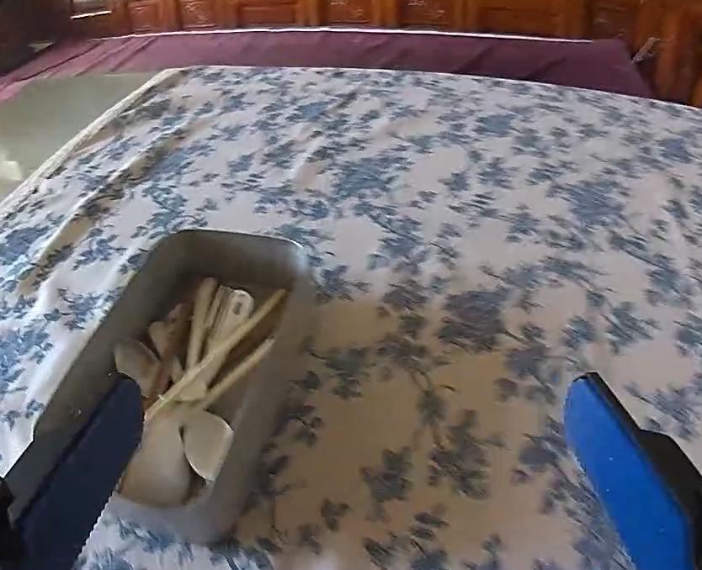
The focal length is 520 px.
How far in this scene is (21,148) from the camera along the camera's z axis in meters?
0.658

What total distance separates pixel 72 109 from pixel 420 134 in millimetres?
580

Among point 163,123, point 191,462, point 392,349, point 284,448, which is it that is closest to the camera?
point 191,462

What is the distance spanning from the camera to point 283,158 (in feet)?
1.823

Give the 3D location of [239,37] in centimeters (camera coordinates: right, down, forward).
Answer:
(-30.7, -66.9, 127.4)

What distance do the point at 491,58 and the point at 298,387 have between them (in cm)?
96.0

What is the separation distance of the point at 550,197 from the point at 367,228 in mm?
184

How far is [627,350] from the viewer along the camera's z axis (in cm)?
33.7

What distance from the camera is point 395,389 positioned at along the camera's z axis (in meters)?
0.336

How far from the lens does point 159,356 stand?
1.166 feet

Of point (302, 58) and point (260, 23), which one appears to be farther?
point (260, 23)

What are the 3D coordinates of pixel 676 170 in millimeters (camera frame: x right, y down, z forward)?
(374, -123, 500)

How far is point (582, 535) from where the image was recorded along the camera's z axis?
24.9 cm

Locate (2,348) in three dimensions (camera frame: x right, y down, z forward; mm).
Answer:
(-301, 62, 374)

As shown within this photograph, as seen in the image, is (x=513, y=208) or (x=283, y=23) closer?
(x=513, y=208)

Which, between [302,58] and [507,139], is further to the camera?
[302,58]

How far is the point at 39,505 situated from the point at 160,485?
229 mm

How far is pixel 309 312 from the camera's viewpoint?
1.202ft

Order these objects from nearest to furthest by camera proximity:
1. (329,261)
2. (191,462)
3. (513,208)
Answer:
(191,462) → (329,261) → (513,208)

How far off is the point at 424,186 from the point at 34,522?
47.3 cm

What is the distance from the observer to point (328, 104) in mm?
653

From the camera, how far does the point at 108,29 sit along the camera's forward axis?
1508mm

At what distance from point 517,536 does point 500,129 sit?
46.5 cm
